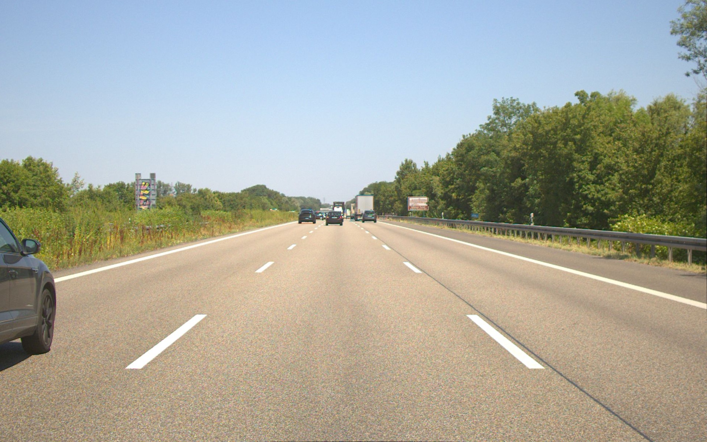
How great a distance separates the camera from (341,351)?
13.6 meters

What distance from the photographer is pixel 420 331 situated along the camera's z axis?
15883mm

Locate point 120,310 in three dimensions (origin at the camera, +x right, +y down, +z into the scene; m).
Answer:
(-3.45, 1.39, 18.89)

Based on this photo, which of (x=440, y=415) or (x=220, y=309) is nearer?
(x=440, y=415)

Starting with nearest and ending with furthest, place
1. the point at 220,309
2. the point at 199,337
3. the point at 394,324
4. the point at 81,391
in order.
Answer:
the point at 81,391 → the point at 199,337 → the point at 394,324 → the point at 220,309

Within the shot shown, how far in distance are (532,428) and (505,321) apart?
849 centimetres

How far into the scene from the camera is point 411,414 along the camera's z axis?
9.56 metres

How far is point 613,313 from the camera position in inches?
737

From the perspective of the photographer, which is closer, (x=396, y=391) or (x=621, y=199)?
(x=396, y=391)

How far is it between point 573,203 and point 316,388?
59.3 metres

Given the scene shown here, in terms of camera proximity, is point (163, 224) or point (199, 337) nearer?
point (199, 337)

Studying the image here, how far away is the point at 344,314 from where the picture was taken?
18.3m

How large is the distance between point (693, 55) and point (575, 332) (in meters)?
22.9

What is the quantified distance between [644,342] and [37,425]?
806 cm

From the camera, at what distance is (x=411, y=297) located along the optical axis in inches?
865

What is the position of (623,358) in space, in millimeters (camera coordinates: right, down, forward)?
(2848, 1473, 13174)

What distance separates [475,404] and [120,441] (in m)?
3.03

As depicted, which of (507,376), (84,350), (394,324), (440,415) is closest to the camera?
(440,415)

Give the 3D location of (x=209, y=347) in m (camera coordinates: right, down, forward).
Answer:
(-1.56, 1.44, 13.90)

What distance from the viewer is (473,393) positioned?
10.6 m

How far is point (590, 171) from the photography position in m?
67.6

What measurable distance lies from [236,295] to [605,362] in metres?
10.5

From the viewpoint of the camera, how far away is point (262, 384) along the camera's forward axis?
11.1 metres
